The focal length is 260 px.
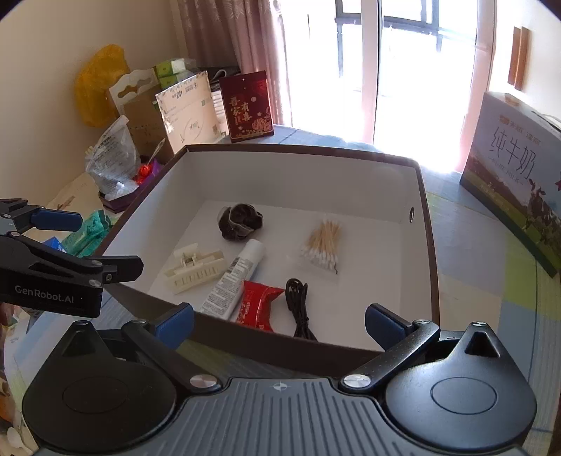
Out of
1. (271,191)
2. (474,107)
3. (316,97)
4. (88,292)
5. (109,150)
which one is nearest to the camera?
(88,292)

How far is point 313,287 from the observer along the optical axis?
1.078 ft

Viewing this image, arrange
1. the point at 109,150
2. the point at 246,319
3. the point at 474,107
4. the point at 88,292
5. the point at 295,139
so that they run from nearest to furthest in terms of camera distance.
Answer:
the point at 88,292 → the point at 246,319 → the point at 295,139 → the point at 109,150 → the point at 474,107

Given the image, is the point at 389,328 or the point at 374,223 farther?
the point at 374,223

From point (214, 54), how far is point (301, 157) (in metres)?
1.666

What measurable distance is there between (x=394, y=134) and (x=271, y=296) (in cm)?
158.6

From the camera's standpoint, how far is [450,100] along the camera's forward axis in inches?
44.07

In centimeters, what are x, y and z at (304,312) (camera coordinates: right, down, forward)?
(2.8, 8.1, 29.5)

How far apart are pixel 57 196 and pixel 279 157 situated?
159.7cm

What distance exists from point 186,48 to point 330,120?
119.8cm

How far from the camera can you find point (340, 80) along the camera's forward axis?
4.592ft

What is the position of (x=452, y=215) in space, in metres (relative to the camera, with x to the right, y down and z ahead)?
(0.300, -0.046, 0.384)

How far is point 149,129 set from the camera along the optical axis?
102.2 centimetres

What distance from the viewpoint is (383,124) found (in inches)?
57.54

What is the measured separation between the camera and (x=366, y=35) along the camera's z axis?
1063mm

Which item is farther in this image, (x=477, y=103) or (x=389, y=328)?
(x=477, y=103)

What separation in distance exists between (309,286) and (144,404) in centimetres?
29.5

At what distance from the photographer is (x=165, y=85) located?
1.147m

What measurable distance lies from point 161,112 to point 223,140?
575mm

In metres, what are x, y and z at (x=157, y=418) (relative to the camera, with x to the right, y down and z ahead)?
(-0.025, 0.036, 0.041)

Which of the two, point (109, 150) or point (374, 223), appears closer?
point (374, 223)

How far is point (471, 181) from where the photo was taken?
402 mm

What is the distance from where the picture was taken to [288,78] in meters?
1.356
